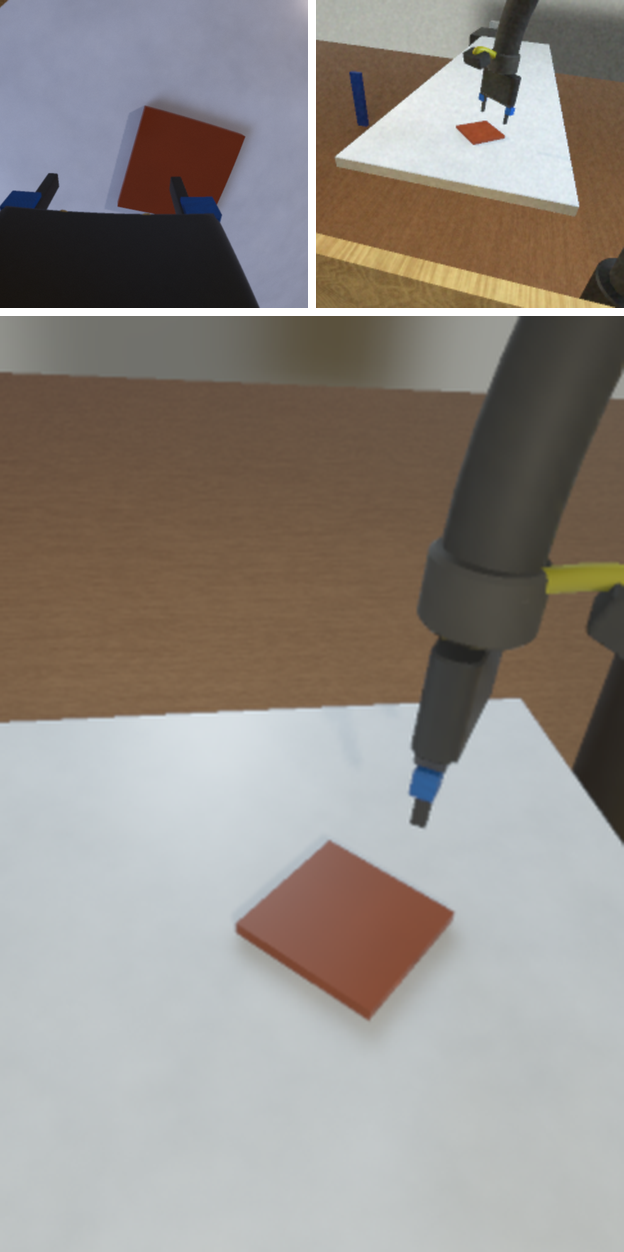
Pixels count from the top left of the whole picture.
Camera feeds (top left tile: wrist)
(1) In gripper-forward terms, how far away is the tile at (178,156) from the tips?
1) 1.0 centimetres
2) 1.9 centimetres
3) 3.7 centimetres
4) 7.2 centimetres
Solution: 4
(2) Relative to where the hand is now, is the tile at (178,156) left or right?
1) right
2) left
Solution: 1
